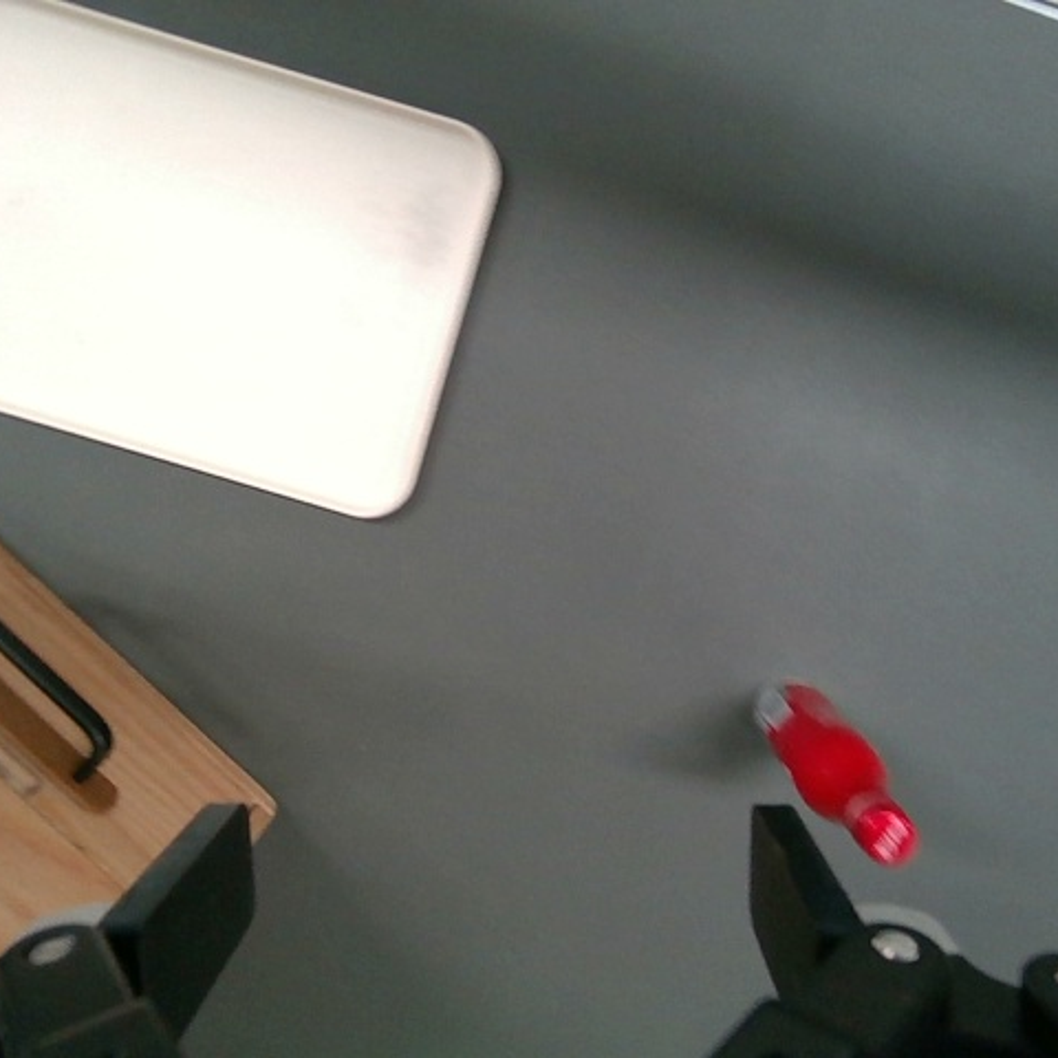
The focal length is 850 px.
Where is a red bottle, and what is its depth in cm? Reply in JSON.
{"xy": [834, 765], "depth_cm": 47.5}
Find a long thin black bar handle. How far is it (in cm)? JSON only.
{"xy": [100, 737], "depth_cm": 46.6}
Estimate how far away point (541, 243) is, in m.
0.566
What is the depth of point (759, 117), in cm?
55.6
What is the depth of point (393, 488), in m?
0.583
